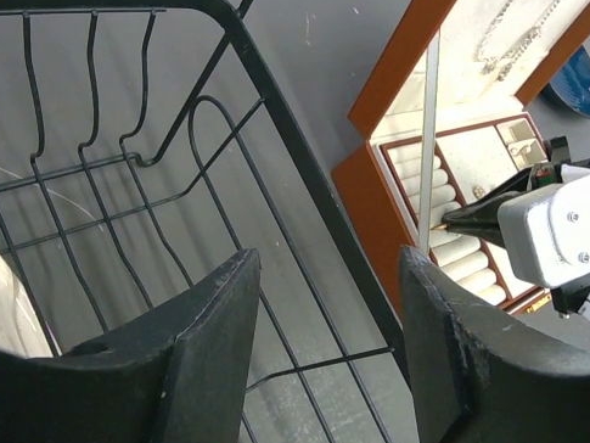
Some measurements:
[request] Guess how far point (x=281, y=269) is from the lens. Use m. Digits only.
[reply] 0.367
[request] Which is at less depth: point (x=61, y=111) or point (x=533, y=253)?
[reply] point (x=533, y=253)
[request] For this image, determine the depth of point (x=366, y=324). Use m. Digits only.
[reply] 0.384
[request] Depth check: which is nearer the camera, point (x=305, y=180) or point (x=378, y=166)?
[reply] point (x=305, y=180)
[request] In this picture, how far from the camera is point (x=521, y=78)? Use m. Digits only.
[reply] 0.459
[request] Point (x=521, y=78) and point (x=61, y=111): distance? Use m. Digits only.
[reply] 0.415
